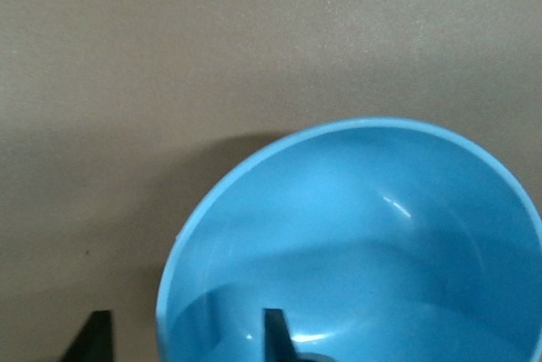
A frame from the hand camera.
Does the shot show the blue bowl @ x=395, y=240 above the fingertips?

yes

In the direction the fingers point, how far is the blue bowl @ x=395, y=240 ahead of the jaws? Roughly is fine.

2 centimeters

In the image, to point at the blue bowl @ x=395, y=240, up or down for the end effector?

up

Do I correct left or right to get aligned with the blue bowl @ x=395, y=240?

right

